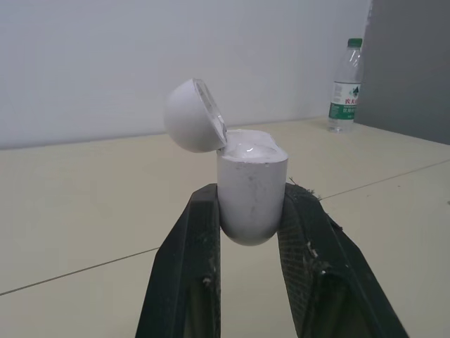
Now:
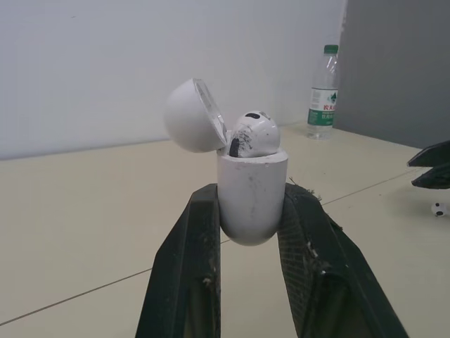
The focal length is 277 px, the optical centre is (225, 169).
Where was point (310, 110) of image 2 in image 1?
[331, 104]
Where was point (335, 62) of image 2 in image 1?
[359, 56]
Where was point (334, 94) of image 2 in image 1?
[356, 88]
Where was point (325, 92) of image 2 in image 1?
[347, 86]
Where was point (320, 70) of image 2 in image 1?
[343, 63]
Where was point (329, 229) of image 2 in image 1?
on the gripper
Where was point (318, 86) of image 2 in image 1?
[340, 79]
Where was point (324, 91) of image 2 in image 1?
[346, 85]
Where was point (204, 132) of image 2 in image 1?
moved
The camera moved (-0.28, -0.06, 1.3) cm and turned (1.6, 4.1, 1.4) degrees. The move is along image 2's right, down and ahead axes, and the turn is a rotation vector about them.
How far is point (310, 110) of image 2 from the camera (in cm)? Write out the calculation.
Same point in image 1: (331, 104)
Lens distortion: small
Corrected for the turn = (331, 104) rotated by (-1.6, -4.1, -1.4) degrees = (307, 111)
Disparity in x = 307 - 310 = -3 px, too small to triangulate
Depth by eye ≈ 69.0 cm
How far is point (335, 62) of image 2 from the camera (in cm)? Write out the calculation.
Same point in image 1: (359, 56)
Lens distortion: small
Corrected for the turn = (359, 56) rotated by (-1.6, -4.1, -1.4) degrees = (331, 65)
Disparity in x = 331 - 335 = -4 px, too small to triangulate
Depth by eye ≈ 64.4 cm
